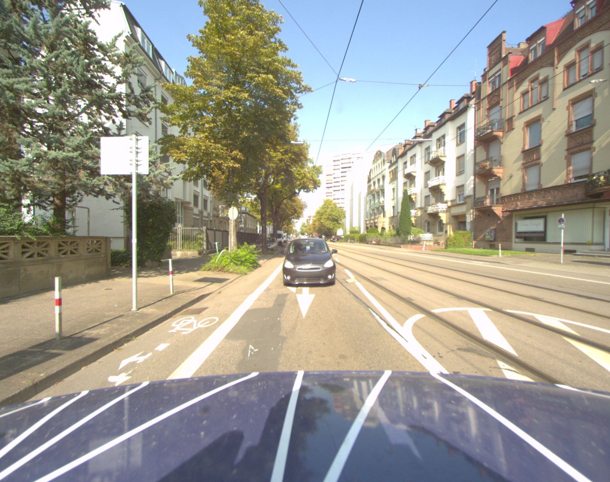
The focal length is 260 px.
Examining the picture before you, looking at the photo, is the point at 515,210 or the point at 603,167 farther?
the point at 515,210

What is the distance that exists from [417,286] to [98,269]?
34.0ft

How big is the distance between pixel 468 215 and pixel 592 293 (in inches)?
923

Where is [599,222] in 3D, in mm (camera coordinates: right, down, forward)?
(19102, -1184, 17085)

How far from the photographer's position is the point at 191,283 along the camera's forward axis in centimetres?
905

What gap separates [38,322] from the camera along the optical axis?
15.3 feet

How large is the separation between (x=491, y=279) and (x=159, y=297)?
11108 millimetres

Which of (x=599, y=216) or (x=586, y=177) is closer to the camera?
(x=599, y=216)

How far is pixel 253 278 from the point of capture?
1071 cm

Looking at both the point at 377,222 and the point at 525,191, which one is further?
the point at 377,222

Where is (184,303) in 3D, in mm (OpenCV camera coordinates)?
(-3030, 1569, 6392)

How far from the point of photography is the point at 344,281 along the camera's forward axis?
9222 mm

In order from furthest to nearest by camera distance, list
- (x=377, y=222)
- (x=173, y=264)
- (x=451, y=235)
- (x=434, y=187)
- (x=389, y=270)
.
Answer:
(x=377, y=222), (x=434, y=187), (x=451, y=235), (x=173, y=264), (x=389, y=270)

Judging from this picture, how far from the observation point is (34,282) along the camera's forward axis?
20.5 ft

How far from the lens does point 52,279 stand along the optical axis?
673cm

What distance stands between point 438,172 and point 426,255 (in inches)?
700

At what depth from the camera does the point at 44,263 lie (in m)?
6.56

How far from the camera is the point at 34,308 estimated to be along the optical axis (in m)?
5.51

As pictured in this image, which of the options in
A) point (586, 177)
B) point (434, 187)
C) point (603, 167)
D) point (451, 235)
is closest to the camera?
point (603, 167)

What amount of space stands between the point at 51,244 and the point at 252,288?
5504 millimetres

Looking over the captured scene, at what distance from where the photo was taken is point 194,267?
13059 millimetres

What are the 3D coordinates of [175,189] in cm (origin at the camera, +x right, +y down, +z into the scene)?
(-1360, -541, 2685)

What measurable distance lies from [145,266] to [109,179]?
7448 mm
